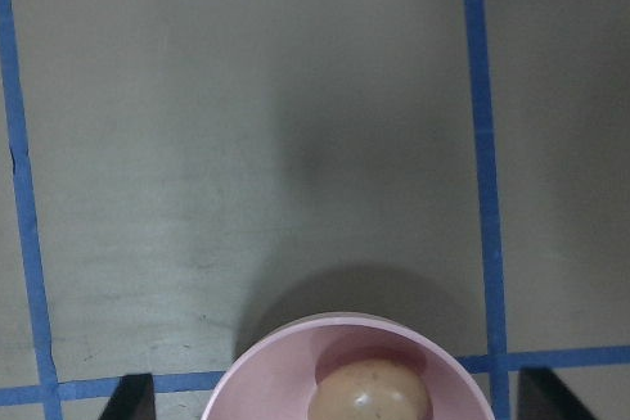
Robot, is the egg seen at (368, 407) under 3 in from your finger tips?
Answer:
nope
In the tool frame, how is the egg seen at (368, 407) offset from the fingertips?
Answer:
1.1 in to the right / 2.7 in down / 4.6 in forward
